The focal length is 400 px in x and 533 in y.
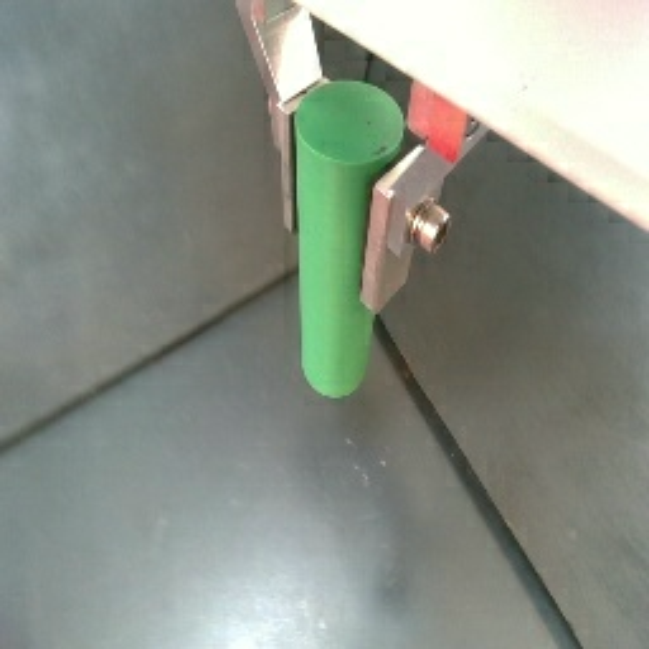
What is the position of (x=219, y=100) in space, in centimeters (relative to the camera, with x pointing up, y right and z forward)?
(12.0, -6.9, 27.9)

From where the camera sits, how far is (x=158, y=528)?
242mm

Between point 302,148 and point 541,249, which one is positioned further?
point 541,249

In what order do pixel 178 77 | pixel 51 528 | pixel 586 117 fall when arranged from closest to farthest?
pixel 586 117 < pixel 51 528 < pixel 178 77

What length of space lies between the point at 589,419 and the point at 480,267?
0.274 ft

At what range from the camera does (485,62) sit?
0.070m

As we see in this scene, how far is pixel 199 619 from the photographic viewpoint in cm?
22.0

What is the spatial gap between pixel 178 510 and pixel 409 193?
0.688 feet

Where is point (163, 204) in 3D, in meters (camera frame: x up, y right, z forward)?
(0.065, -0.107, 0.277)

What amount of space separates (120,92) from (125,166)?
0.035 meters

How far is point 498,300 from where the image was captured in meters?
0.230

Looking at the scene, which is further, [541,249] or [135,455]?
[135,455]

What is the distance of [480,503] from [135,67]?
302mm

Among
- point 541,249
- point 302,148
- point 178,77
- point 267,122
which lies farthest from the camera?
point 267,122

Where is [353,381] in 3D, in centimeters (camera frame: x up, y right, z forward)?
(-1.9, 1.7, 18.7)

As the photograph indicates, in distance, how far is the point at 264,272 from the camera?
306 mm

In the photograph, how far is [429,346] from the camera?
0.256m

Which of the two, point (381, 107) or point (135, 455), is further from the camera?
point (135, 455)

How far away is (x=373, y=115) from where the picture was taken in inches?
4.89

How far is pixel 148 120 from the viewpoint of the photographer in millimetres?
267

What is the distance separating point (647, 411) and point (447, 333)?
101 mm

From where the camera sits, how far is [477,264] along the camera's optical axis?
239mm

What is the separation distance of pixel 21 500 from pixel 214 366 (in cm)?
13.7
